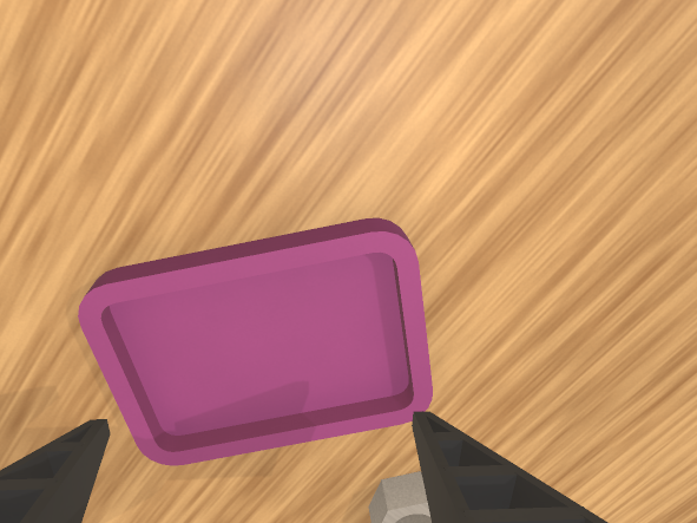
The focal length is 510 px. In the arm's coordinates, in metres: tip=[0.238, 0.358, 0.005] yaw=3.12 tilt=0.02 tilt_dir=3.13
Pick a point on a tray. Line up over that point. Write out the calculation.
Tray: pixel (264, 341)
Spot straight below the gripper: (267, 338)
Error right in the image ≈ -0.001 m
Error up in the image ≈ -0.001 m
Image right, in the arm's axes = (cos(yaw), sin(yaw)) = (cos(3.12), sin(3.12)) = (-1.000, 0.022)
Image up, in the arm's axes = (-sin(yaw), cos(yaw)) = (-0.022, -1.000)
Move = error right * image right + error up * image up = -0.001 * (-1.000, 0.022) + (-0.001) * (-0.022, -1.000) = (0.001, 0.001) m
Goal = tip + move = (0.238, 0.358) + (0.001, 0.001) = (0.239, 0.359) m
Length of the move = sqrt(0.001^2 + 0.001^2) = 0.001 m
Lined up before the move (within 0.02 m)? 0.001 < 0.02, so yes
